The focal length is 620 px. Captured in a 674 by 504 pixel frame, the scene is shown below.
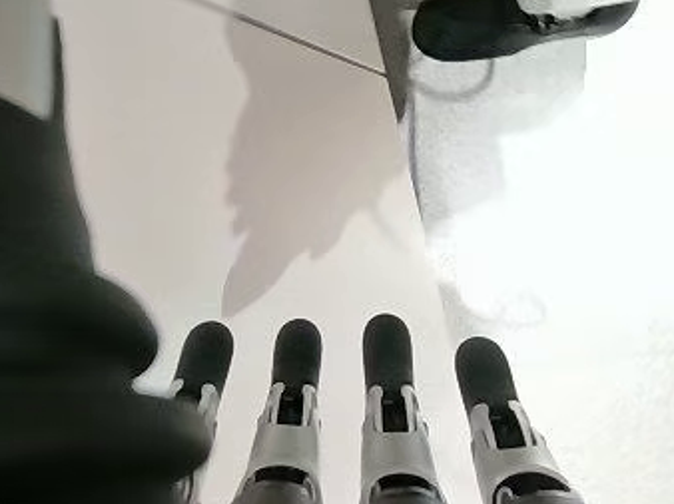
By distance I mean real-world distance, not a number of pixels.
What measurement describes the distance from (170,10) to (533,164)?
0.45 meters

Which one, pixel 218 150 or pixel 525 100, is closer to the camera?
pixel 218 150

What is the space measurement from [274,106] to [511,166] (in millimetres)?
378

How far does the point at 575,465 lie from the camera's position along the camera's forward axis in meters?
0.64

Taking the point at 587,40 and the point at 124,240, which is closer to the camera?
the point at 124,240

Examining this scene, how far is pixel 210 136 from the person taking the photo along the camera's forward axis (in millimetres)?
201

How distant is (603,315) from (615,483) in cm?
16.9

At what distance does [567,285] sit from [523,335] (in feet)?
0.21

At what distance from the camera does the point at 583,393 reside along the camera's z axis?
623 millimetres

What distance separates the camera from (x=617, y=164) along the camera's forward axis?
56.6 centimetres

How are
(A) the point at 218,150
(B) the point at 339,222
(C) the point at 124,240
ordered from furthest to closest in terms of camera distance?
(B) the point at 339,222, (A) the point at 218,150, (C) the point at 124,240

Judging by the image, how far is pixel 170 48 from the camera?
18.9cm

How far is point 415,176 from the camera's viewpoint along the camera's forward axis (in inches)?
23.79

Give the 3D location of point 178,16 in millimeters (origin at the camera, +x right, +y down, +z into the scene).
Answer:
(-51, -76, 196)

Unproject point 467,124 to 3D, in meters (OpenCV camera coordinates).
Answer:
(0.124, -0.121, 0.583)

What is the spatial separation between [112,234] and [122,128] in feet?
0.10

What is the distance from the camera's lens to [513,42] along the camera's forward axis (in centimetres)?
52.3

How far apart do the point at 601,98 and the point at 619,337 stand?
0.22 m

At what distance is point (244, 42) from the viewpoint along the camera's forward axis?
0.24 meters

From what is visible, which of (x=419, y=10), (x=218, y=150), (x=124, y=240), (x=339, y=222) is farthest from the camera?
(x=419, y=10)

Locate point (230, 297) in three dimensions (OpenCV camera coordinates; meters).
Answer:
(-0.033, 0.014, 0.196)

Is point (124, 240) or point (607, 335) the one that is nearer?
point (124, 240)

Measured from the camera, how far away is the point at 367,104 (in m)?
0.42
